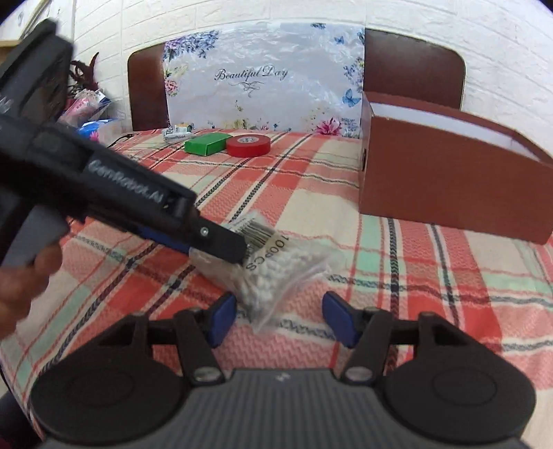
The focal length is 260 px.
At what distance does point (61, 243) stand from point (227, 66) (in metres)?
0.468

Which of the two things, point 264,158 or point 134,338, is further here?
point 264,158

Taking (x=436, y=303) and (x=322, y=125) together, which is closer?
(x=436, y=303)

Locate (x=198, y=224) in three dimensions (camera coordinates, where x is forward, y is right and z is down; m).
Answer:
(0.122, -0.041, -0.007)

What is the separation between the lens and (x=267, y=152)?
37.6 centimetres

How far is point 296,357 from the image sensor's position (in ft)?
0.417

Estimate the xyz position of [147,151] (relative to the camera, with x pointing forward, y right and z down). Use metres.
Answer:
(0.413, -0.253, -0.164)

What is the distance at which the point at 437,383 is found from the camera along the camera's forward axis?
0.047m

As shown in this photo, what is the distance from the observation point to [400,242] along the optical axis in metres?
0.213

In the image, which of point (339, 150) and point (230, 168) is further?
point (339, 150)

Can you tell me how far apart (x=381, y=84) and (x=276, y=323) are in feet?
1.520

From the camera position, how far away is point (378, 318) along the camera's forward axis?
0.085 metres

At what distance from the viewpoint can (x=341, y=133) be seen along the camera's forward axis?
478 mm

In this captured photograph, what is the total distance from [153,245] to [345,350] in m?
0.171

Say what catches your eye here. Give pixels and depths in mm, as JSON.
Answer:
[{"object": "bag", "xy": [273, 272], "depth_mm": 147}, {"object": "floral board", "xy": [262, 79], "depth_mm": 455}]

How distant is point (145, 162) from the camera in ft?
1.202

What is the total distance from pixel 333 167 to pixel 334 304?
0.255 m

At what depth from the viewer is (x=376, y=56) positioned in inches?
14.49
